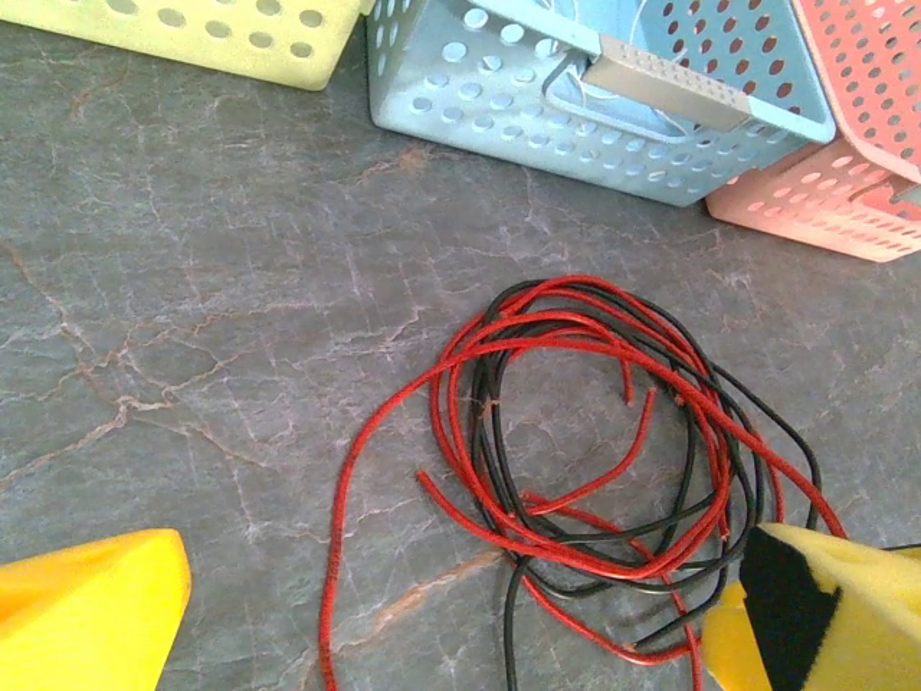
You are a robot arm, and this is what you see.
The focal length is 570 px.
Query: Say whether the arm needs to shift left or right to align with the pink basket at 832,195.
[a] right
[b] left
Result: [a]
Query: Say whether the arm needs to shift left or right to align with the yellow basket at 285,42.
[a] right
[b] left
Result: [b]
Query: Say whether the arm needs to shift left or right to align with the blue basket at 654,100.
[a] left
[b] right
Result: [b]
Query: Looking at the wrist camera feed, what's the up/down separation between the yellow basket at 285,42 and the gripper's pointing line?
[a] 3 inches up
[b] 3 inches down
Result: [a]
